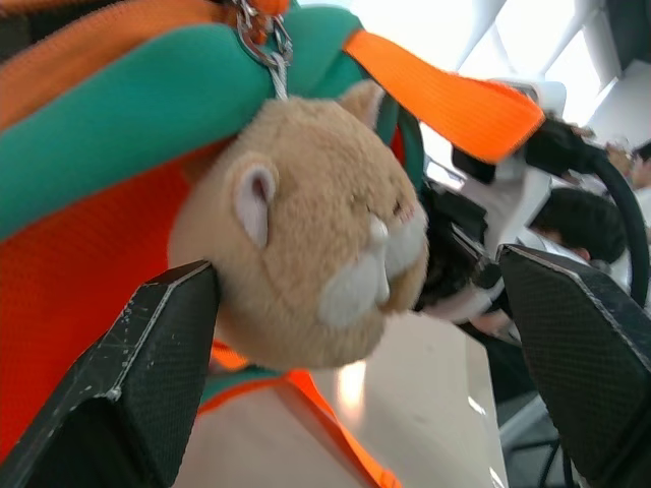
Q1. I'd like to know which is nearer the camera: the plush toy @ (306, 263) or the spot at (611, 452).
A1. The spot at (611, 452), it seems.

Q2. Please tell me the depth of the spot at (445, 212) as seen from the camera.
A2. 17.1cm, roughly.

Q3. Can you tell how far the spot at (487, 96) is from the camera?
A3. Around 11.9cm.

